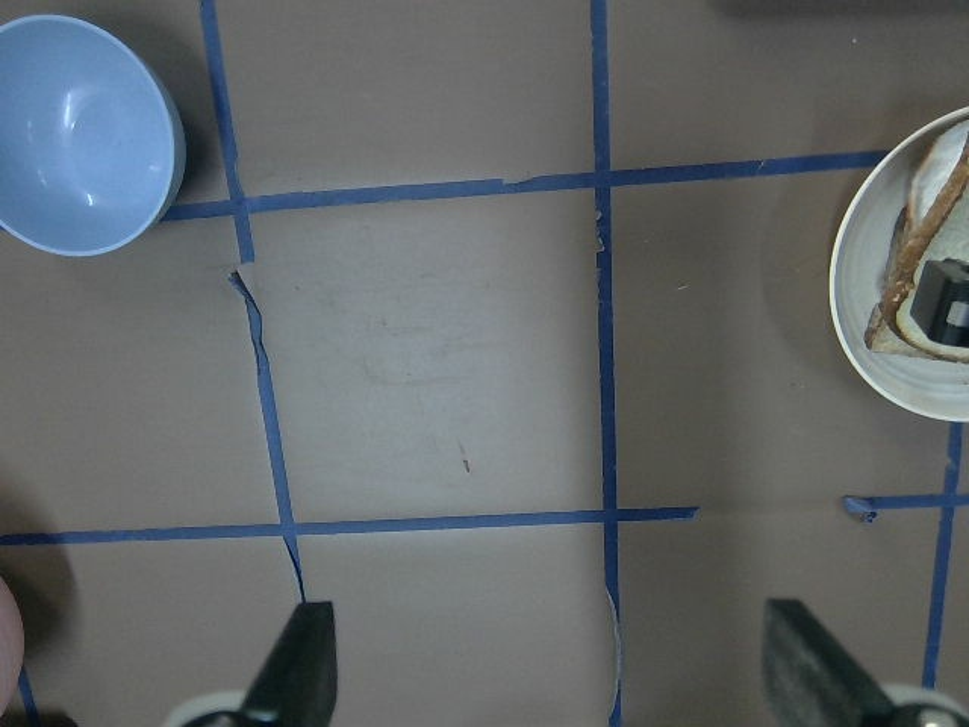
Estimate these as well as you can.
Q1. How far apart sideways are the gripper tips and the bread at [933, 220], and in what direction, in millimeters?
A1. right: 243mm

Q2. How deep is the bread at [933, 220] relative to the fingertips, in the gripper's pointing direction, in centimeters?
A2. approx. 26.1cm

